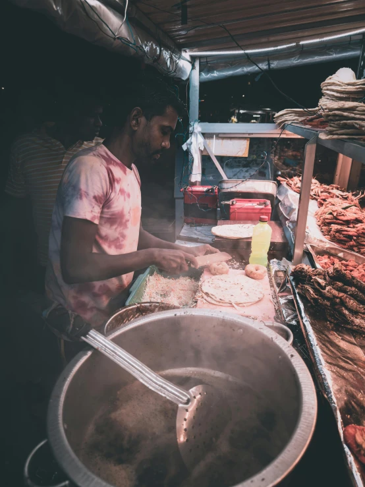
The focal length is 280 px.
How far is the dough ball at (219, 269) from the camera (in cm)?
266.4
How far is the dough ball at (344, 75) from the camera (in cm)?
354.1
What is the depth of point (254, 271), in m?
2.617
